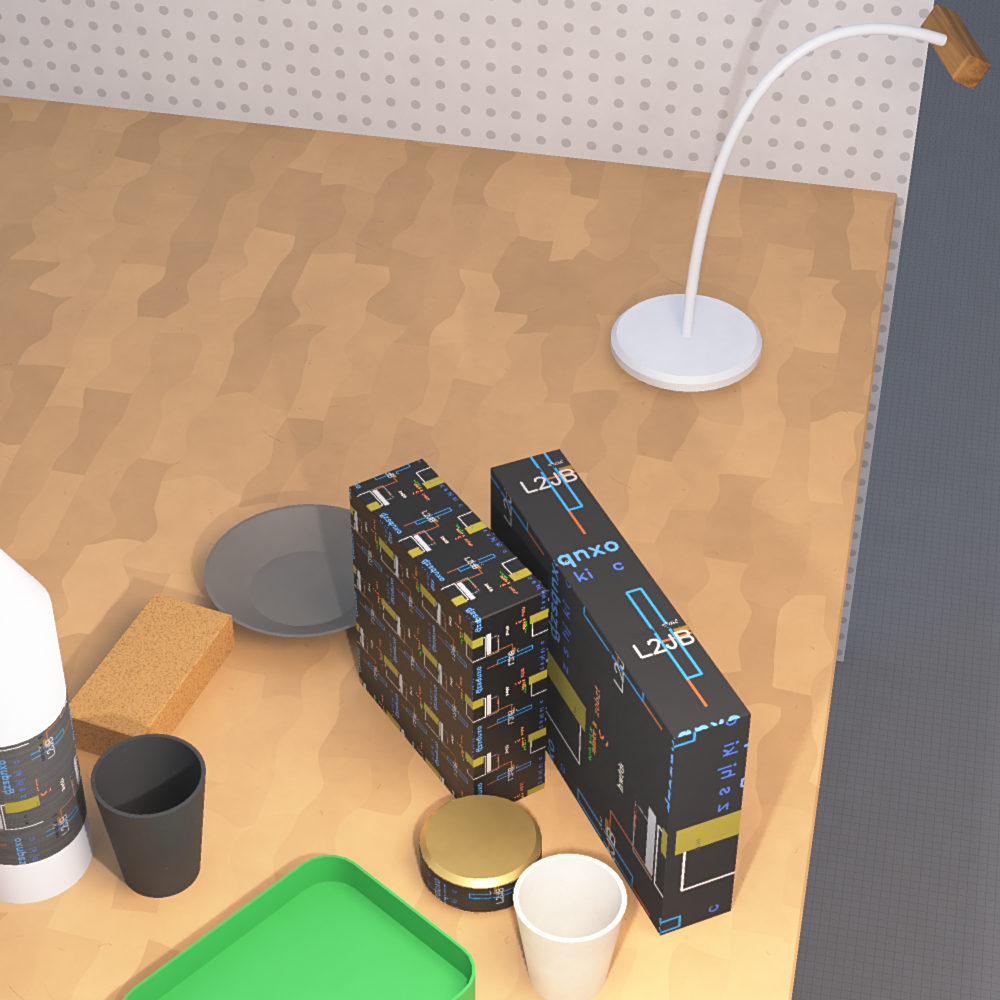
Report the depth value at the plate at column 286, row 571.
About 1.83 m
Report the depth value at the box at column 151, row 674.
About 1.70 m
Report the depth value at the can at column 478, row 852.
About 1.56 m
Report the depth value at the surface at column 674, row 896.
About 1.53 m
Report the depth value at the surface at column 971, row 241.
About 3.36 m
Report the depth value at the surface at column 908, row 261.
About 3.32 m
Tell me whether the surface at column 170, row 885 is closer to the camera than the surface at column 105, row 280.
Yes
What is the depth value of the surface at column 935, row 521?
About 2.88 m
